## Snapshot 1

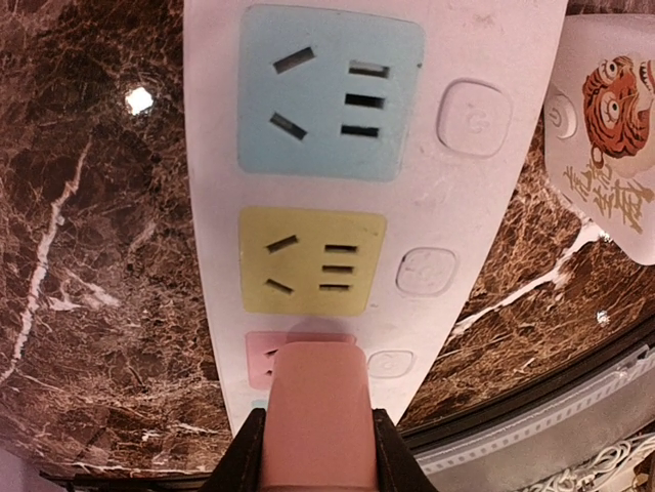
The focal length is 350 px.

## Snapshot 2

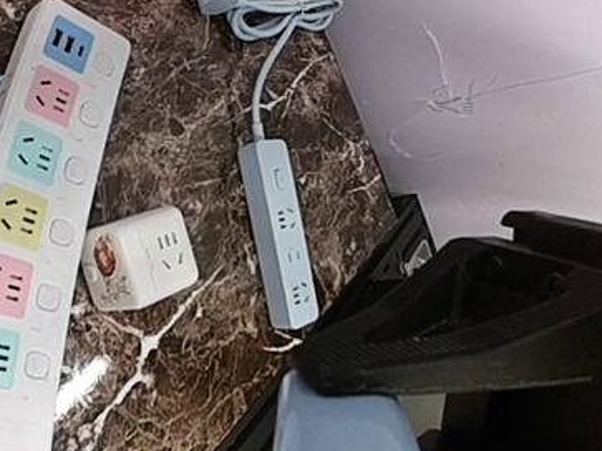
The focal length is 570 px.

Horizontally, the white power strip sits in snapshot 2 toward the left.
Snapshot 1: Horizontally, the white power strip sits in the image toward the right.
